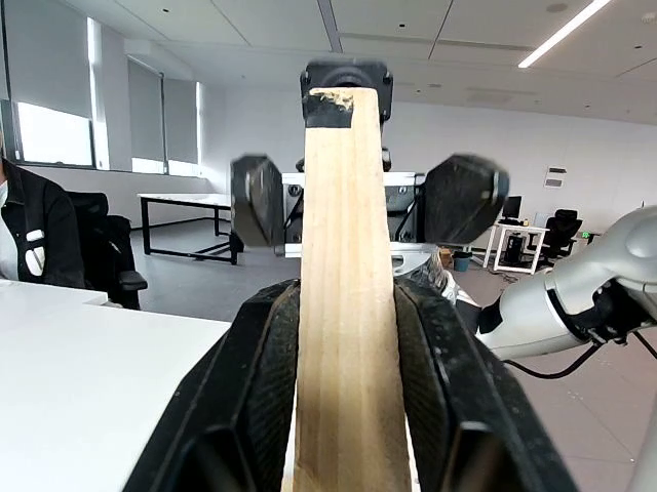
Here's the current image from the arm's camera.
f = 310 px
> Does the point at 357,140 appear deeper in the image than the point at 415,325?
[a] Yes [b] No
a
> Need the camera-distance difference: the point at 89,296 minus the point at 337,462.
[a] 25.8 in [b] 12.5 in [c] 18.0 in
a
> Check whether the distance from the camera to the point at 410,393 is below 1 in.
[a] No [b] Yes
a
> does the camera sit more than 6 in from the point at 315,436
[a] No [b] Yes
a
> Quick one: depth of the point at 392,318?
[a] 3.4 in [b] 1.6 in
a
> how far is it the point at 315,436 to the point at 337,462
0.3 in
